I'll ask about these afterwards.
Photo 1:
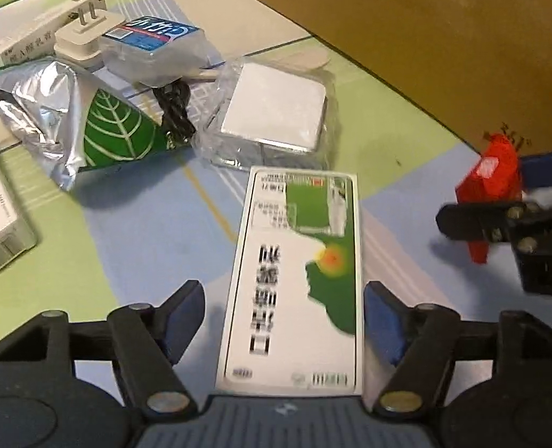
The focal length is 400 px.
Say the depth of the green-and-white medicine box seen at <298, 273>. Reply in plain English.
The depth is 6.6 in.
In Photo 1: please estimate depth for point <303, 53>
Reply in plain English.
Somewhere near 12.7 in.
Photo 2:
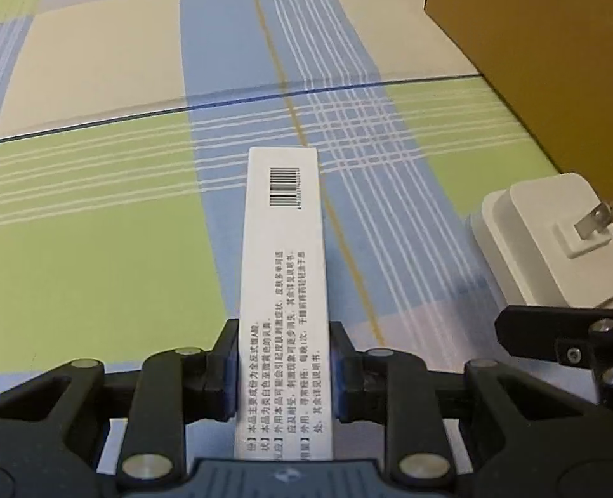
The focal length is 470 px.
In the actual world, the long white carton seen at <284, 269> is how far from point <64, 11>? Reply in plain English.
Somewhere around 14.9 in.
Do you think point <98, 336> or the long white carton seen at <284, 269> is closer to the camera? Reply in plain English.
The long white carton seen at <284, 269> is nearer the lens.
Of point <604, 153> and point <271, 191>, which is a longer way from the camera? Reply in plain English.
Point <604, 153> is further away.
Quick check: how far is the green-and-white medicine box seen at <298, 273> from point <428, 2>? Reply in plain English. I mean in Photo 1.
Close to 7.7 in.
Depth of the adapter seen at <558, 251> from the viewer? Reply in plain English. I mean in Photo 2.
Depth: 5.9 in.
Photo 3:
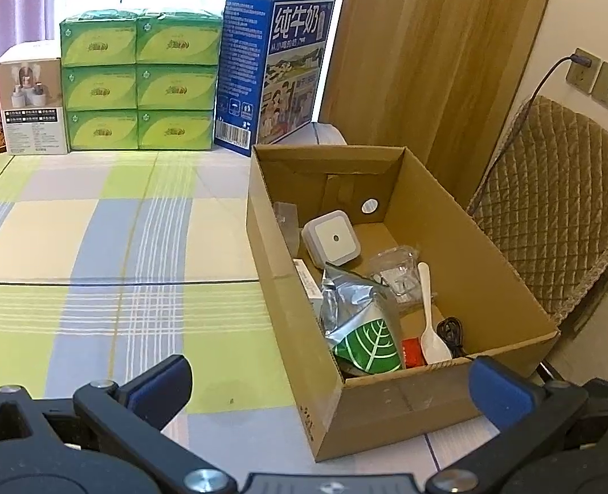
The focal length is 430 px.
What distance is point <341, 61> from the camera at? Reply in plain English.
Maybe 31.6 in.
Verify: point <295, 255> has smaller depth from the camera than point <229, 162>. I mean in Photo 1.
yes
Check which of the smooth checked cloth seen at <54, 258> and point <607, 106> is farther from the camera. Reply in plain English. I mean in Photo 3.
point <607, 106>
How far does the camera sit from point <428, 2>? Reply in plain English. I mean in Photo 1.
8.6 in.
